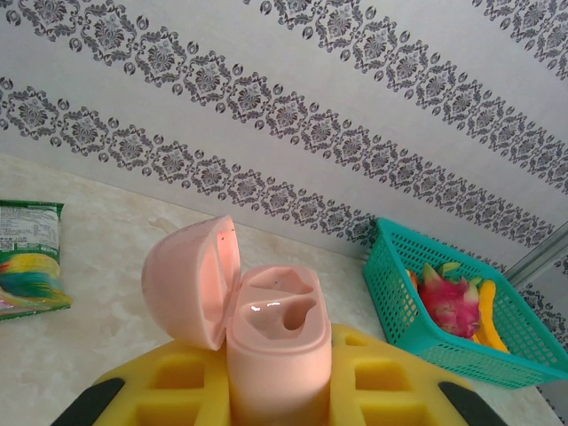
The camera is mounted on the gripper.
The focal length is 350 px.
(1) Judging from the image, how far is point (348,315) from point (510,271) (mm)?
Solution: 523 mm
(2) What's the depth of point (57,114) in this frame (mm)?
Solution: 441 mm
(3) Estimate the real-world distance between point (161,145) and point (230,237). (in mm)
Solution: 439 mm
(4) How much distance separates the camera from point (348,315) (mm)?
Solution: 557 mm
(5) Of point (335,359) and point (230,237), which is a longer way from the camera?
Solution: point (230,237)
(6) How far are point (57,114) and point (386,31) from each other (mm)?
Solution: 437 mm
